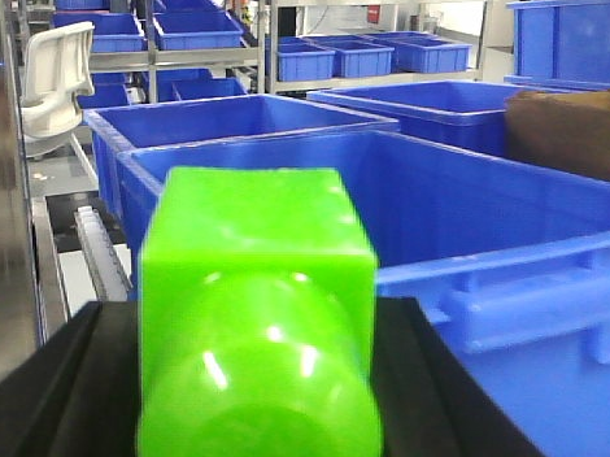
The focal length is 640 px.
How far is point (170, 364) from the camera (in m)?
0.085
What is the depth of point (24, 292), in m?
0.285
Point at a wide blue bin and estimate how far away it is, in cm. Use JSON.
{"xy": [513, 252], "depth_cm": 34.5}
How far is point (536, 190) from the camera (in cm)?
53.9
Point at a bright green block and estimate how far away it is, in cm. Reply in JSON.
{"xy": [256, 252], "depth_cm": 9.3}
